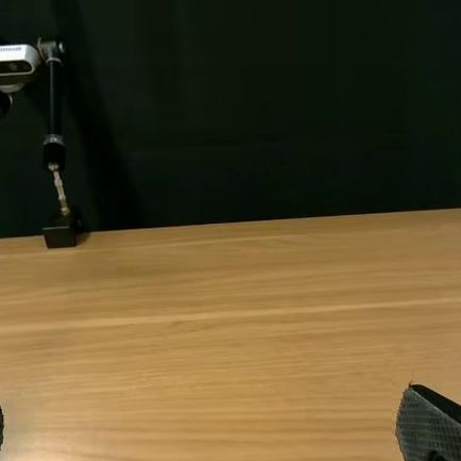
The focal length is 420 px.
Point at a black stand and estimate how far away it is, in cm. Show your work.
Location: (61, 233)
Edge pixels: (56, 41), (61, 247)
Apparent size = √((61 - 56)² + (247 - 41)²) = 206 px
Actual size ≈ 33.4 cm
Distance = focal length × actual size / apparent size = 420 × 33.4 / 206 = 68.1 cm
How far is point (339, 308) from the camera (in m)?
0.456
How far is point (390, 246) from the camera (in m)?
0.561
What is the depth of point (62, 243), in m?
0.627
